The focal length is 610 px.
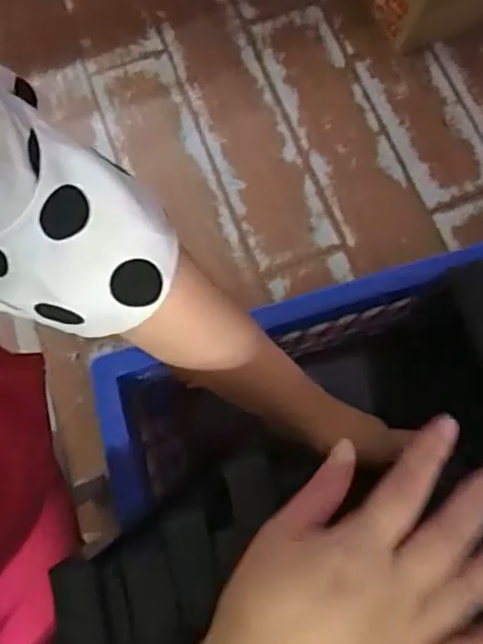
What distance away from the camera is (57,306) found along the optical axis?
0.367 meters

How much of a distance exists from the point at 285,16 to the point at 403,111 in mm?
273

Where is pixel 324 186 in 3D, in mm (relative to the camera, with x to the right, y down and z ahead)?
(140, -232, 1011)

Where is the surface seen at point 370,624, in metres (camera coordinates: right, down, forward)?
(0.055, 0.126, 0.304)

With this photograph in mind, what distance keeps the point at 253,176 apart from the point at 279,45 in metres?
0.257

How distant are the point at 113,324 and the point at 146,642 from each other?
161mm

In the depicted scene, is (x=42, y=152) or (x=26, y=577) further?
(x=26, y=577)

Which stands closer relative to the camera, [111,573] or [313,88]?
[111,573]

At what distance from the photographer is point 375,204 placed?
100.0cm

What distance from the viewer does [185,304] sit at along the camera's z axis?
384mm

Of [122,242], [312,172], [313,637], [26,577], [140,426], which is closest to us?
[313,637]

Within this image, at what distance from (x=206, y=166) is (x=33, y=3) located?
51.3 centimetres

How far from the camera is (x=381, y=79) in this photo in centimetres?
104.4

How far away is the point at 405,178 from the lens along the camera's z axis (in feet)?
3.341

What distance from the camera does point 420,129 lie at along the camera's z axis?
103.2 cm

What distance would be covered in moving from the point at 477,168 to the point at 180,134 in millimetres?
510

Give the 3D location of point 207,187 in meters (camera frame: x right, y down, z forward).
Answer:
(-0.057, -0.230, 1.006)

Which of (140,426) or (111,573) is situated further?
(140,426)

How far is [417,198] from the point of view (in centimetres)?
99.6

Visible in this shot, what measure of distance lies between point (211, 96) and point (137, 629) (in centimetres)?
89.8

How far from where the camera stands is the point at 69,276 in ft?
1.141

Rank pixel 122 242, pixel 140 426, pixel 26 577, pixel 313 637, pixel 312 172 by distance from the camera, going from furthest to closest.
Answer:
pixel 312 172 > pixel 140 426 > pixel 26 577 > pixel 122 242 > pixel 313 637

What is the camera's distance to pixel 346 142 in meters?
1.018
